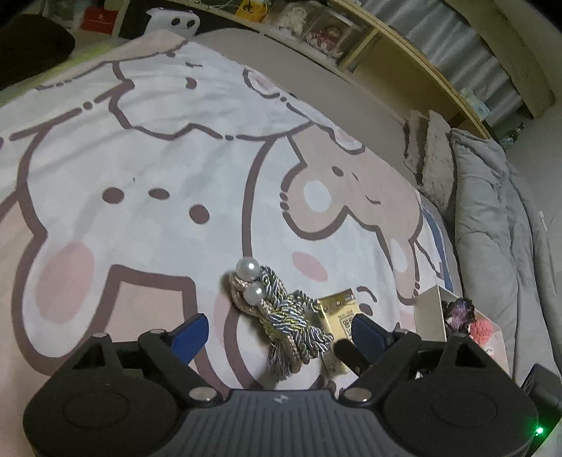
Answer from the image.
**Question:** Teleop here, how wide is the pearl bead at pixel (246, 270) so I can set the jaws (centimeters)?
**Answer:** 1.8 cm

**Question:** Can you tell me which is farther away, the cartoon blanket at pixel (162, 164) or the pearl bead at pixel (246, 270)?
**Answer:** The cartoon blanket

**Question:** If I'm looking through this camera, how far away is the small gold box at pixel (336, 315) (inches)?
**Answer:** 8.9 in

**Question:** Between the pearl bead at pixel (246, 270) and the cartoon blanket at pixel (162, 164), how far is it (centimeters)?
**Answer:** 14.3 cm

